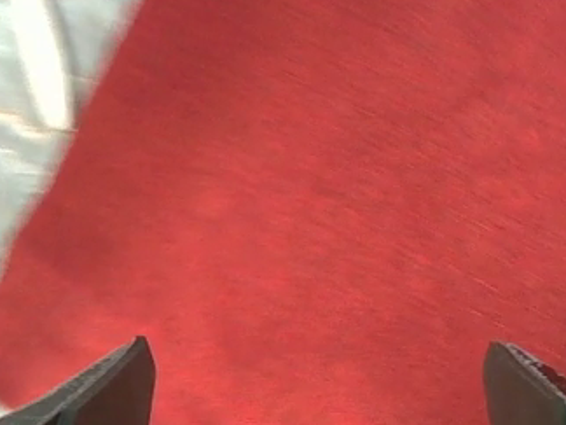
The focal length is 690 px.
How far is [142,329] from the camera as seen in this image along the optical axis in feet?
0.91

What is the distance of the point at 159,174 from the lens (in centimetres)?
28.1

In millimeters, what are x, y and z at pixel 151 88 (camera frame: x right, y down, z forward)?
(-53, -50, 286)

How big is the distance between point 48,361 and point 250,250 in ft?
0.33

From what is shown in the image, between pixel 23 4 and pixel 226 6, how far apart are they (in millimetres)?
96

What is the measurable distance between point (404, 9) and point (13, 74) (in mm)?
171

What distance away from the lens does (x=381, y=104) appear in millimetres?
255

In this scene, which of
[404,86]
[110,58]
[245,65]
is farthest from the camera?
[110,58]

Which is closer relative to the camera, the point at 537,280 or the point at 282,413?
the point at 537,280

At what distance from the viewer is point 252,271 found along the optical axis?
264 mm

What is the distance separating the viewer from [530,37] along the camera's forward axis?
0.24 meters

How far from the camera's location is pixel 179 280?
10.76 inches

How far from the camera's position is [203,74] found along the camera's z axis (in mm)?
279

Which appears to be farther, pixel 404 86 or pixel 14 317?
pixel 14 317

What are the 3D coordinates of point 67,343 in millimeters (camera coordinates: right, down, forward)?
(-90, 55, 287)

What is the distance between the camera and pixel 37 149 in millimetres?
301

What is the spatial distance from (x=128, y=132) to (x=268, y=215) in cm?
7.1

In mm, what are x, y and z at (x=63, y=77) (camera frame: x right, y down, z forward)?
(-92, -56, 300)

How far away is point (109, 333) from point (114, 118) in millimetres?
89

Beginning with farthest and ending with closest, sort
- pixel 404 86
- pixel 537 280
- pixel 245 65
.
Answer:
pixel 245 65, pixel 404 86, pixel 537 280

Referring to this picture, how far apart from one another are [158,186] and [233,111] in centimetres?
4.3

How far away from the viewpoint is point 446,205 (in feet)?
0.80

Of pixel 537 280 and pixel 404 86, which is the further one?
pixel 404 86
